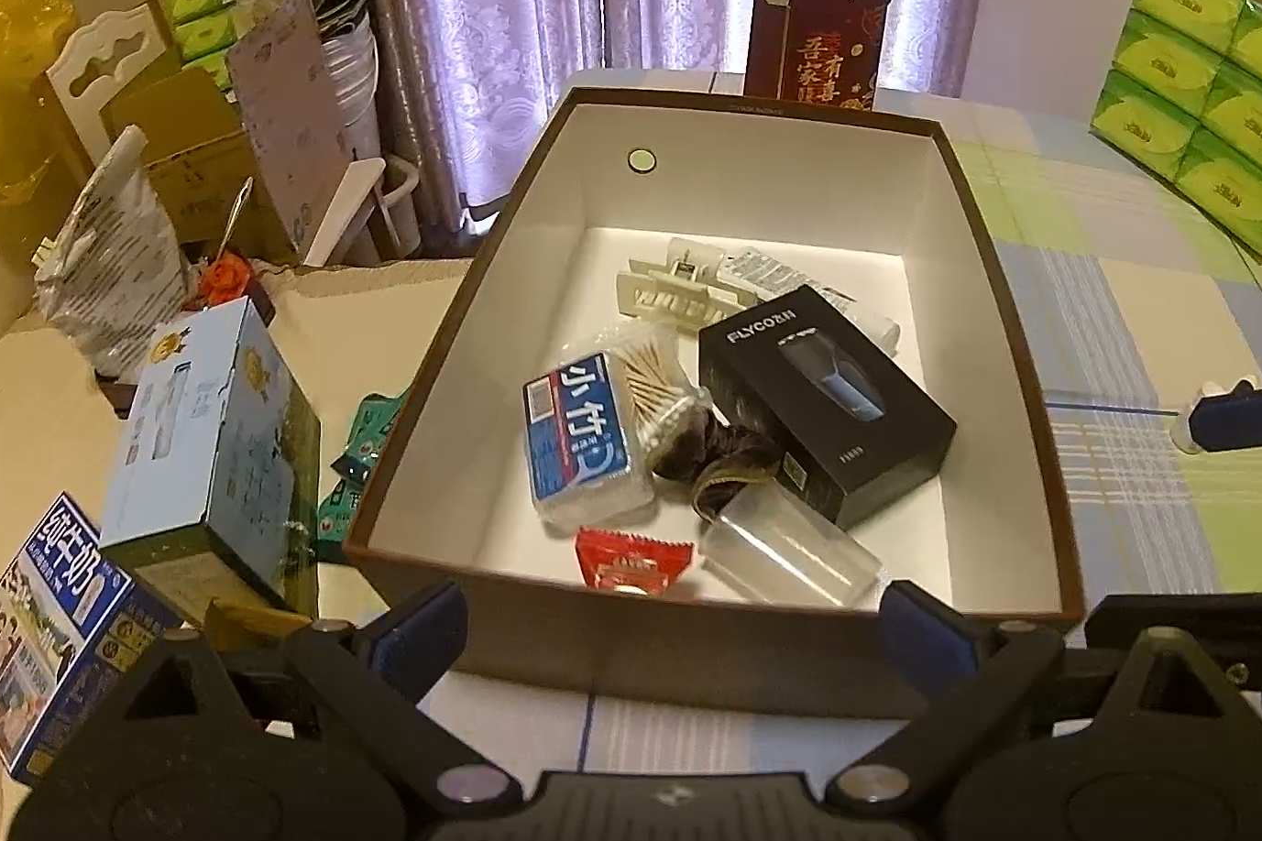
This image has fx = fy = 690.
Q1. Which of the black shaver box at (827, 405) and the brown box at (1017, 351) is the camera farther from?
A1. The black shaver box.

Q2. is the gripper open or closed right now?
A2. it's open

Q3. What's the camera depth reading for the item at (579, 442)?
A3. 327mm.

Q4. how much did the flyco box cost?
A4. i can't tell its price from the photo.

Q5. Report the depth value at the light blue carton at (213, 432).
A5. 470mm.

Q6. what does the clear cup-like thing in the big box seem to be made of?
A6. it looks like it's made of clear plastic.

